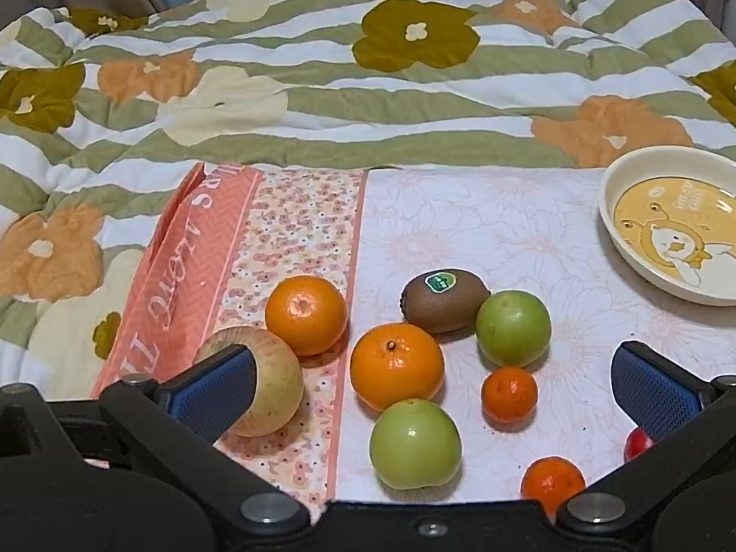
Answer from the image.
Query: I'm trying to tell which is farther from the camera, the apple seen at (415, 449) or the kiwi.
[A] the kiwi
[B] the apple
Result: A
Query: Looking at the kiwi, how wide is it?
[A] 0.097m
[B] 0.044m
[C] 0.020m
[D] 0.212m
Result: B
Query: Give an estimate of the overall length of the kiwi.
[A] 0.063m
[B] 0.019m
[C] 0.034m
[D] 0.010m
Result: A
